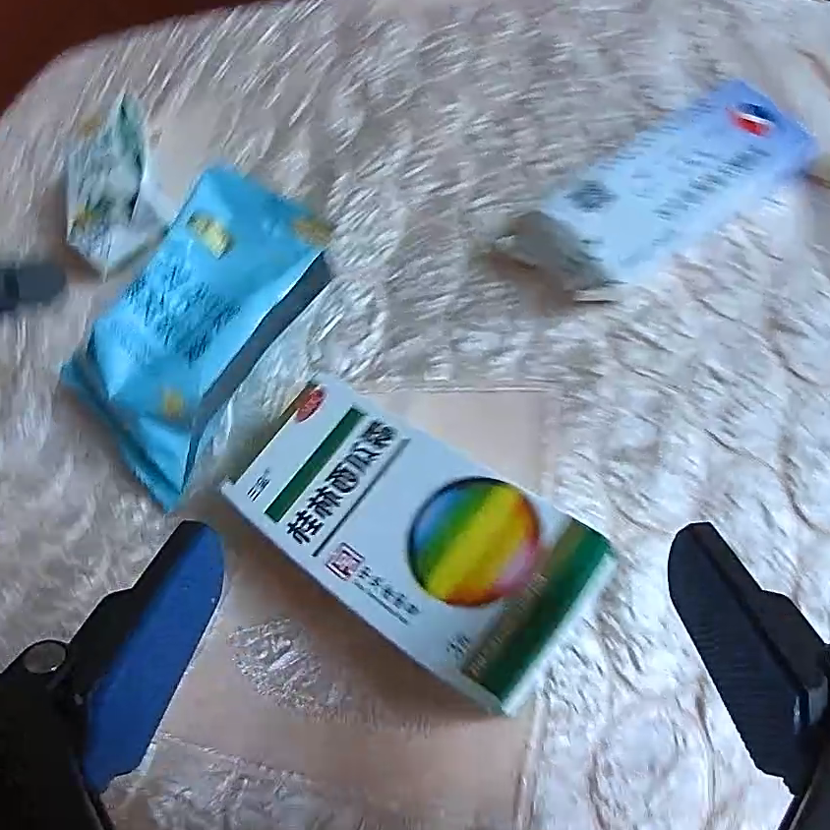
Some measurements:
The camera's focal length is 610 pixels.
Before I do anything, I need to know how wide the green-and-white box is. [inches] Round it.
2

